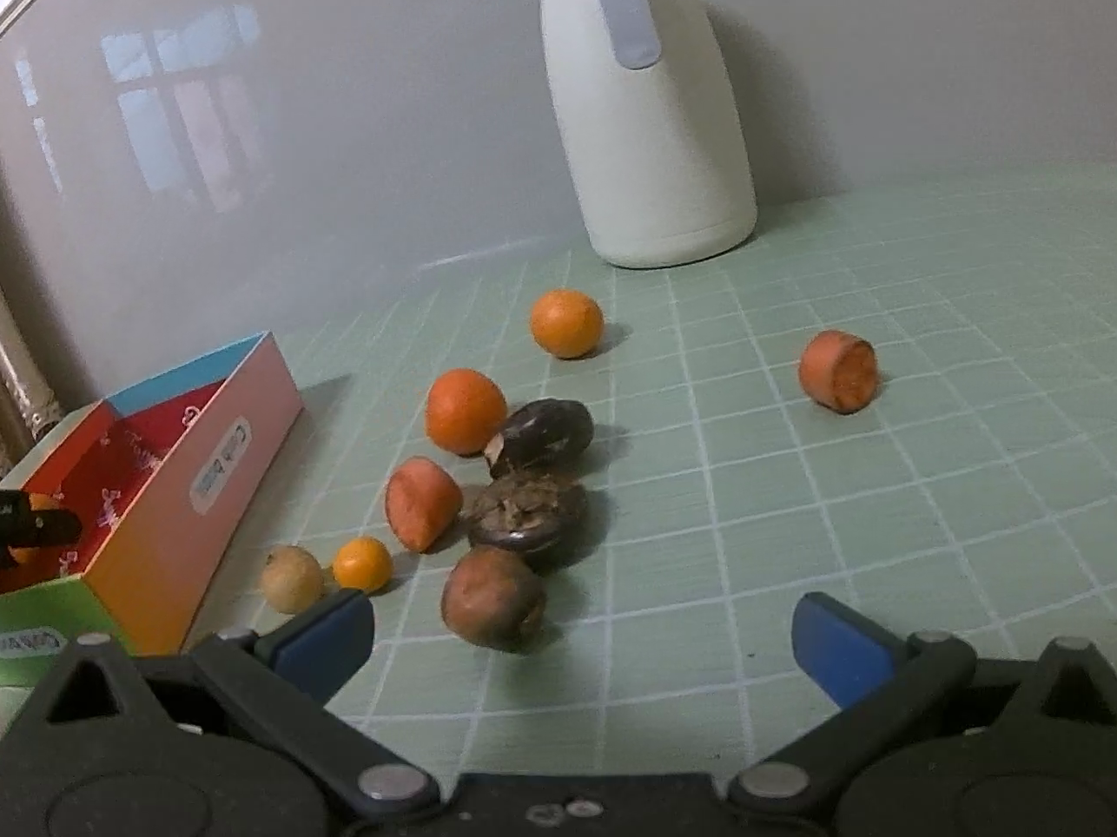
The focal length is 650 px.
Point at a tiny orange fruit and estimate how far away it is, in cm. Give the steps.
Pixel: (565, 321)
Edge pixels: (530, 323), (604, 323)
Size in the image = 604 - 530 = 74 px
Physical size ≈ 3.9 cm
Depth = focal length × physical size / size in the image = 650 × 3.9 / 74 = 34.3 cm
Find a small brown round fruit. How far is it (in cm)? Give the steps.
Pixel: (492, 596)
Edge pixels: (446, 584), (542, 613)
Size in the image = √((542 - 446)² + (613 - 584)²) = 100 px
Physical size ≈ 2.9 cm
Depth = focal length × physical size / size in the image = 650 × 2.9 / 100 = 18.9 cm
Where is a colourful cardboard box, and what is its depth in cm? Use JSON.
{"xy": [159, 474], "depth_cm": 23.8}
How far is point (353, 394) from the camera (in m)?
0.394
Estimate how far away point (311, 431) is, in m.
0.365
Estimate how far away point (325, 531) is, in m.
0.273
